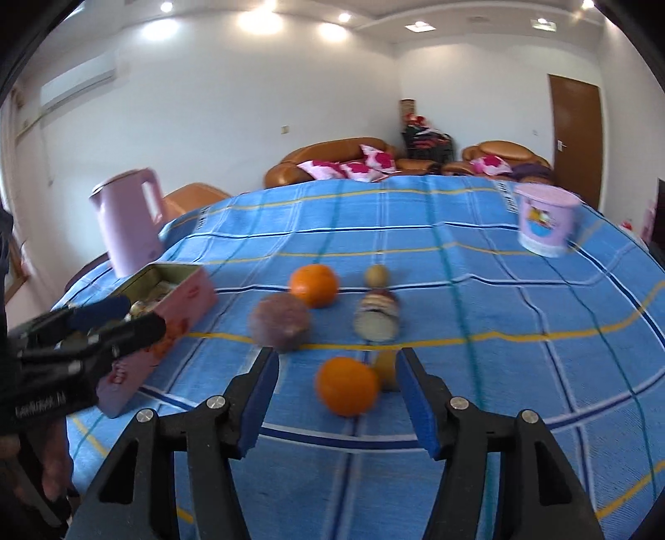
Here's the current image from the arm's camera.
Is the 9 cm finger gap too small to fit the brown tuber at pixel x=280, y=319? Answer yes or no.
Answer:
no
If a person carried the brown tuber to the pink kettle, would they be moving it farther from the camera or closer to the camera?
Answer:
farther
The brown tuber doesn't move. Which way, right or left, does the pink kettle need to travel in the image to reach it?
Answer:
right
Answer up or down. In the frame, which way is the brown tuber from the pink kettle?
Answer:
down
